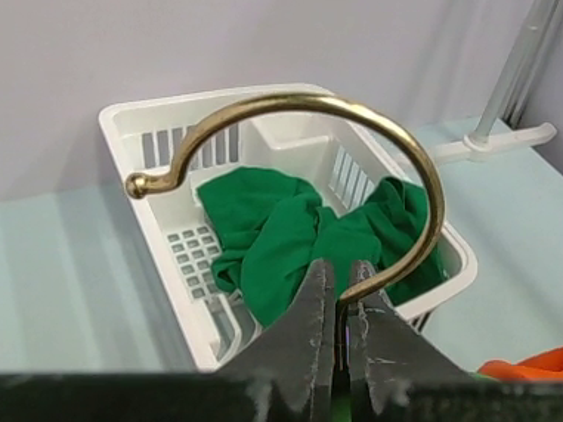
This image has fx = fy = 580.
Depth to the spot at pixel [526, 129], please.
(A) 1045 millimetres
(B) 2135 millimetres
A

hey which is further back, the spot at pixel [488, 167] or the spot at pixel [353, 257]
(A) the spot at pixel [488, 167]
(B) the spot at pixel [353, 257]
A

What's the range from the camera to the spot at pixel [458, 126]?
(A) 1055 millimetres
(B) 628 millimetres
A

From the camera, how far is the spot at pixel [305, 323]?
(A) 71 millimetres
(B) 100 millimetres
B

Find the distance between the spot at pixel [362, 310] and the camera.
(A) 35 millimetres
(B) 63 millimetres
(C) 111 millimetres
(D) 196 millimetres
C

